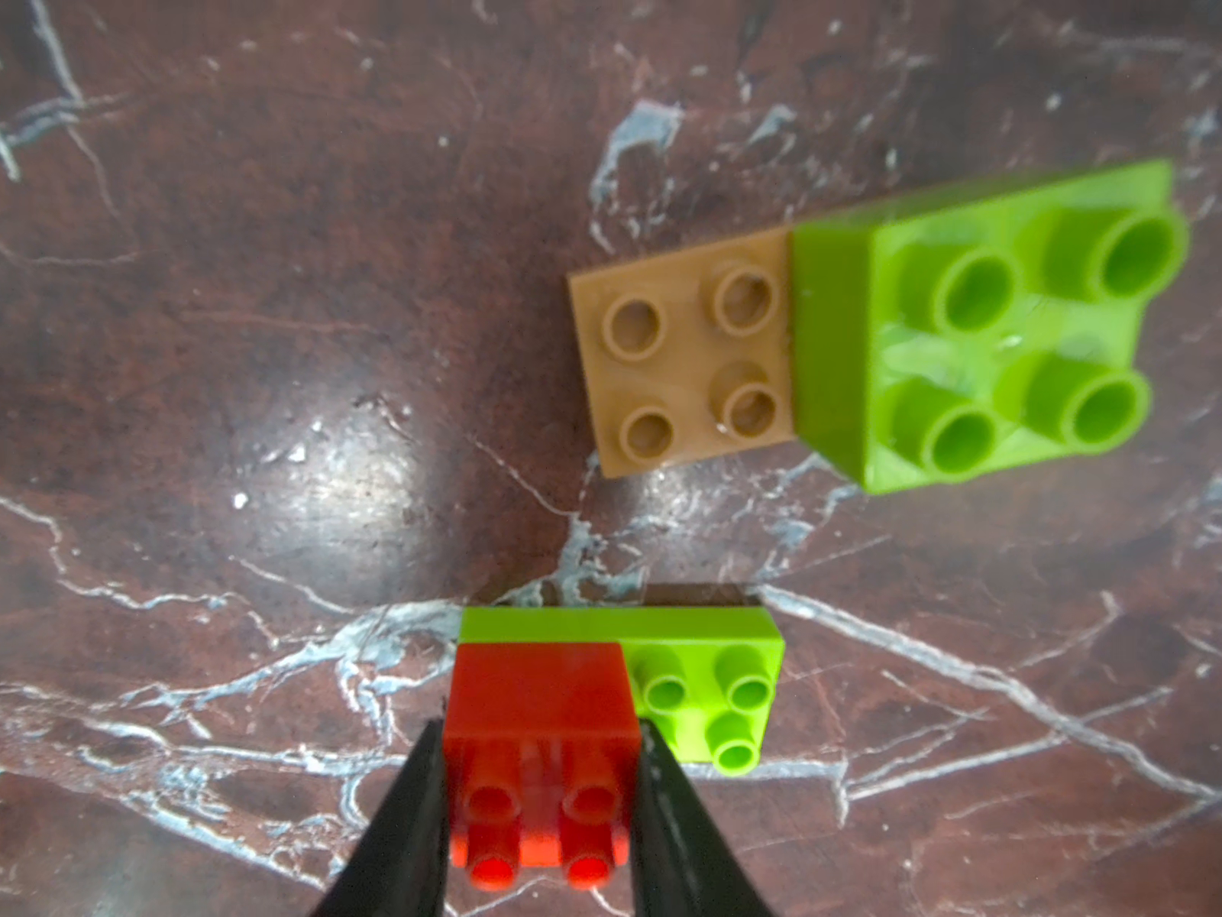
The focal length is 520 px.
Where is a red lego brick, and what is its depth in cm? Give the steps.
Position in the image: (541, 733)
Edge pixels: (448, 767), (635, 766)
Apparent size = √((635 - 448)² + (767 - 766)²) = 187 px
Physical size ≈ 3.0 cm
Depth = focal length × physical size / apparent size = 520 × 3.0 / 187 = 8.3 cm
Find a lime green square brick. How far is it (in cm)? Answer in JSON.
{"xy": [704, 657], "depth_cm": 9.9}
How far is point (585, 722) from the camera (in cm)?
8.3
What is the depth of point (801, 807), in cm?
13.3
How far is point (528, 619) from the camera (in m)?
0.103
